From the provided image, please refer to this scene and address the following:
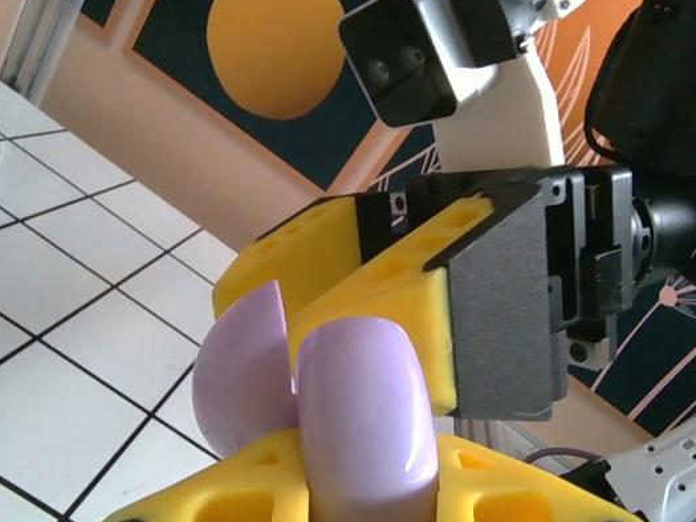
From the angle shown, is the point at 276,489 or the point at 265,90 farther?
the point at 265,90

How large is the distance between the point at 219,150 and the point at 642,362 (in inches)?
25.05

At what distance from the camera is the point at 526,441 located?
0.731 m

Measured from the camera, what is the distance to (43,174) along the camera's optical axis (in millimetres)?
550

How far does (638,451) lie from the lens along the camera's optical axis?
406mm

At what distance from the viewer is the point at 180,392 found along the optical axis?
0.430m

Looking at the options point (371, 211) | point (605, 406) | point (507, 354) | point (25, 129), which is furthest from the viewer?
point (605, 406)

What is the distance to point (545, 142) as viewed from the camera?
164mm

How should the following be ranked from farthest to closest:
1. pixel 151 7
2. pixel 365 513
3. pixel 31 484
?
1. pixel 151 7
2. pixel 31 484
3. pixel 365 513

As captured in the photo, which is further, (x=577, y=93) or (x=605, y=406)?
(x=605, y=406)

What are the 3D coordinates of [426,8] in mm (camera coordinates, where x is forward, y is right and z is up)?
(149, 22, 72)

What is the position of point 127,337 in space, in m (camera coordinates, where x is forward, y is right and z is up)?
(0.443, -0.184, -0.064)

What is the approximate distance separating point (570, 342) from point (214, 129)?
62.5 cm

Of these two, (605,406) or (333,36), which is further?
(605,406)

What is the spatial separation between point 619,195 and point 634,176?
2.95 inches

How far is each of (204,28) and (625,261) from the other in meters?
0.642

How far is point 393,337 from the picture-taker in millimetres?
82

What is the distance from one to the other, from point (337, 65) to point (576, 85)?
0.284 metres

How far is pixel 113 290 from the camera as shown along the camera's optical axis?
0.475m

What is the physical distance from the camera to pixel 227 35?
657mm

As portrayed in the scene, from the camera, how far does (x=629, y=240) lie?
14.6 cm

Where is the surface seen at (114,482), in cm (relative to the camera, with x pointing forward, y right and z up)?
(33.7, -15.0, -14.3)

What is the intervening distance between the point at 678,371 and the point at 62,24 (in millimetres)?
921
